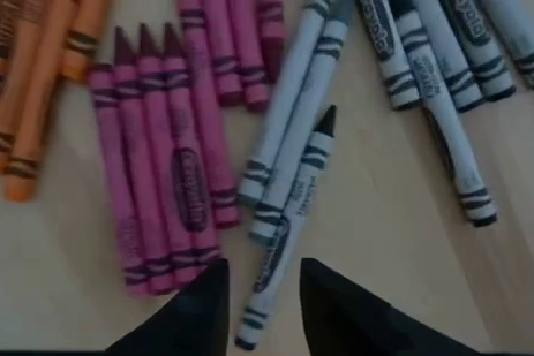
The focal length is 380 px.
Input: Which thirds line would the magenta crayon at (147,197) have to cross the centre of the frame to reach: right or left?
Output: right
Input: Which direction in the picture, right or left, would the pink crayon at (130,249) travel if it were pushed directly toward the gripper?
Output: right
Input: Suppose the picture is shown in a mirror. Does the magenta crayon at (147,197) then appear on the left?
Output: no
